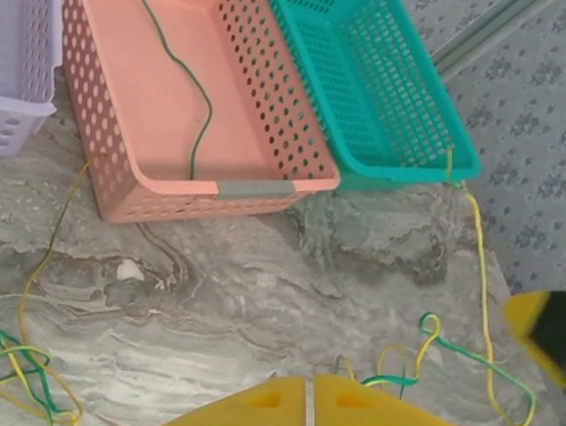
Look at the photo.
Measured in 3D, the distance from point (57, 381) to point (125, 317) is 7.1 centimeters.
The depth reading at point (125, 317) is 39.2 centimeters.
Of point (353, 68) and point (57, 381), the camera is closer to point (57, 381).
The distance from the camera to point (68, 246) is 39.1 centimeters.
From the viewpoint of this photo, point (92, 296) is 38.5 centimeters away.
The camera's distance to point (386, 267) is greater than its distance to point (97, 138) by 20.8 centimeters.
